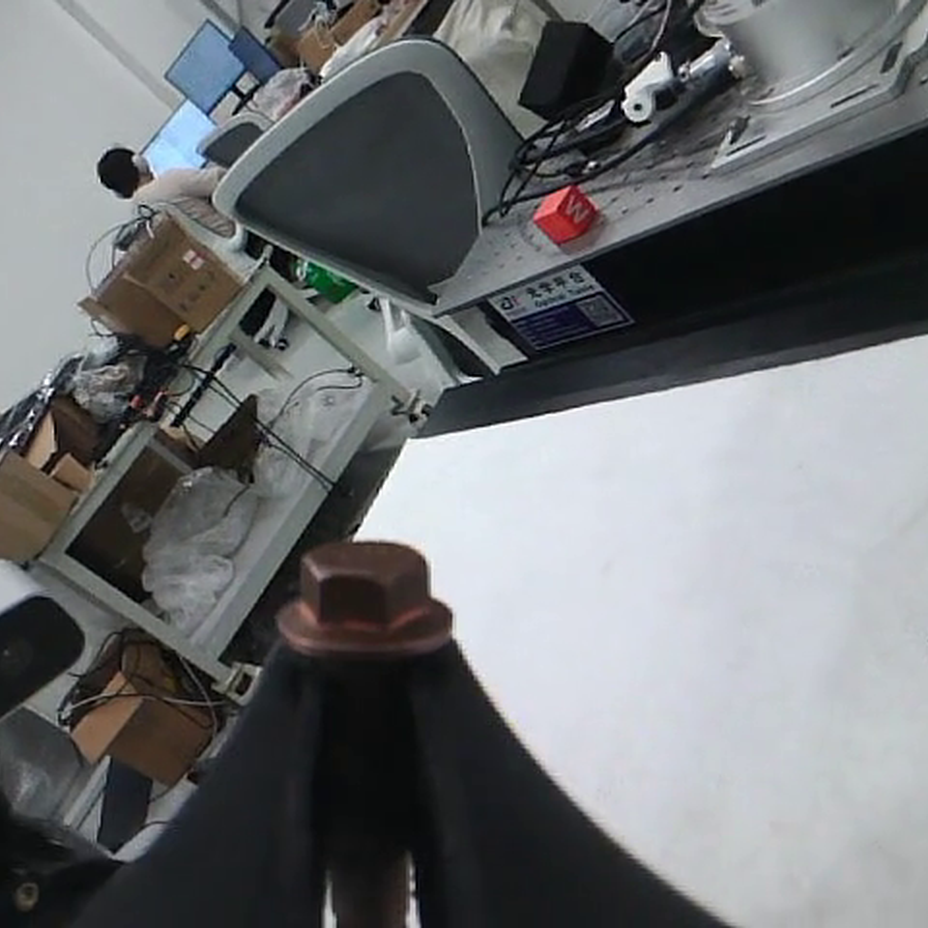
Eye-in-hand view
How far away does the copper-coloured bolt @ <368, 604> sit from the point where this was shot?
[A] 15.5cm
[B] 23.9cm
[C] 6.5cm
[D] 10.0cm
D
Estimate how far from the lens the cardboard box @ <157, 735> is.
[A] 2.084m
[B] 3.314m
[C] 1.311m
A
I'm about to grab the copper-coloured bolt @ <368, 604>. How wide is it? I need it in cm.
1.5cm.
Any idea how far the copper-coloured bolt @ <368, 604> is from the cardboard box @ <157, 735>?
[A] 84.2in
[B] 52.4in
A
